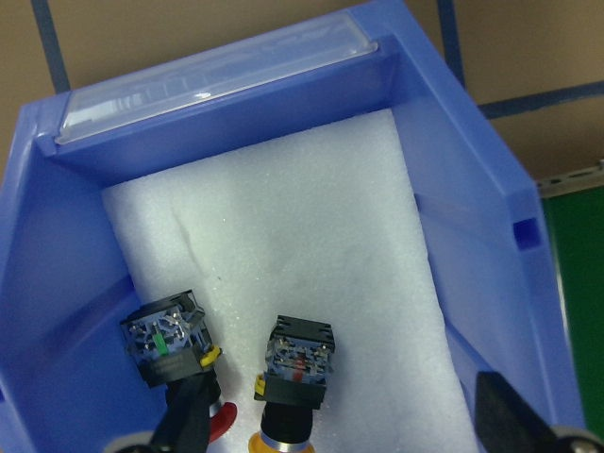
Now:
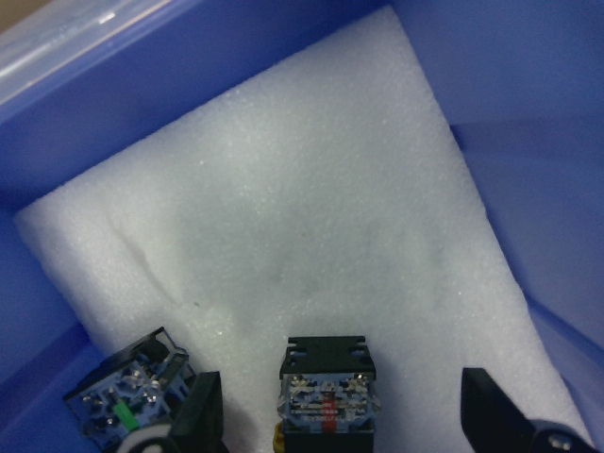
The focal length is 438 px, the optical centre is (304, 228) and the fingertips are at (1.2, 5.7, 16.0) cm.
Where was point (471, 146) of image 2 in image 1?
[424, 210]
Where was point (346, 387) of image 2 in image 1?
[314, 351]
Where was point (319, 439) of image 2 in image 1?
[289, 384]
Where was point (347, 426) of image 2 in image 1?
[310, 379]
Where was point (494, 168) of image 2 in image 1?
[436, 228]
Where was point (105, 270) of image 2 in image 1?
[160, 241]
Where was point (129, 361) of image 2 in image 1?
[172, 306]
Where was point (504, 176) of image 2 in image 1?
[440, 235]
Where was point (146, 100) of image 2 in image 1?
[222, 136]
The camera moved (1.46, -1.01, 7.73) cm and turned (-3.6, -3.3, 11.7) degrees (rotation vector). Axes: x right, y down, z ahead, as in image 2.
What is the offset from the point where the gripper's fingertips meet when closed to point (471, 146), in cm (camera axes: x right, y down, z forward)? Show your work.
Match in image 1: (424, 210)
Lens distortion: small
Corrected for the turn = (424, 210) rotated by (3.6, 3.3, -11.7) degrees = (443, 155)
Parallax in x = 443 − 471 = -28 px
Pixels from centre = 443 − 304 = 139 px
Depth = (focal length × move right − pixels from centre × move ahead) / parallax = (438 × 1.46 − 139 × 7.73) / (-28) = (639.48 − 1074.47) / (-28) = -434.99 / (-28) = 15.5 cm
Right of the camera = (x − centre x) × depth / focal length = (471 − 304) × 15.5 / 438 = 5.9 cm
Down from the camera = (y − centre y) × depth / focal length = (146 − 228) × 15.5 / 438 = -2.9 cm
From the fingertips = (right, down, depth) − fingertips = (5.9, -2.9, 15.5) − (1.2, 5.7, 16.0) = (4.7, -8.6, -0.5) cm
Is that point where the fingertips would close? no
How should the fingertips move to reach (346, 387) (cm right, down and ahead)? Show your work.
Match in image 1: (314, 351)
Lens distortion: small
Corrected for the turn = (314, 351) rotated by (3.6, 3.3, -11.7) degrees = (361, 315)
Parallax in y = 315 − 387 = -72 px
Pixels from centre = 315 − 228 = 87 px
Depth = (focal length × move down − pixels from centre × move ahead) / parallax = (438 × (-1.01) − 87 × 7.73) / (-72) = (-442.38 − 672.51) / (-72) = -1114.89 / (-72) = 15.5 cm
Right of the camera = (x − centre x) × depth / focal length = (346 − 304) × 15.5 / 438 = 1.5 cm
Down from the camera = (y − centre y) × depth / focal length = (387 − 228) × 15.5 / 438 = 5.6 cm
From the fingertips = (right, down, depth) − fingertips = (1.5, 5.6, 15.5) − (1.2, 5.7, 16.0) = (0.3, -0.1, -0.5) cm
Is that point where the fingertips would close? yes
